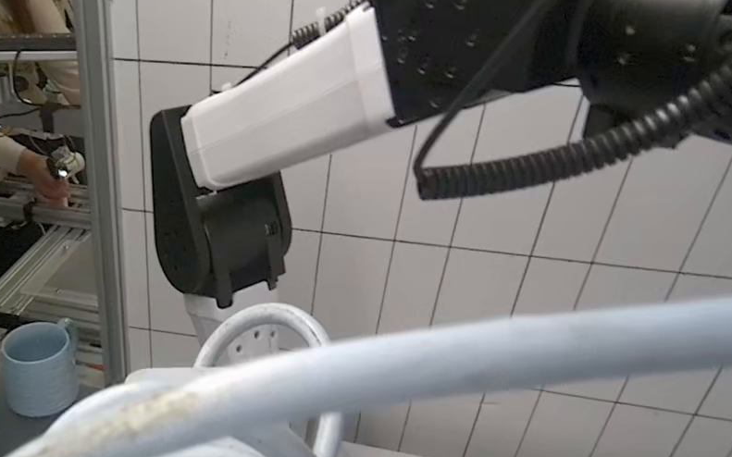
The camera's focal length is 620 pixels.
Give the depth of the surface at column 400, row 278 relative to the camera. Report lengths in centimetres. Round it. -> It's about 77 cm away.
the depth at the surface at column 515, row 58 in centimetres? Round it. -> About 29 cm from the camera.
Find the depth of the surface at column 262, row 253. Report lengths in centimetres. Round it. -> Its depth is about 46 cm.
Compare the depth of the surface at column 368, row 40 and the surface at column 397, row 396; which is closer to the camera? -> Going with the surface at column 397, row 396.
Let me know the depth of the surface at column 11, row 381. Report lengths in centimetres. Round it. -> It's 72 cm away.
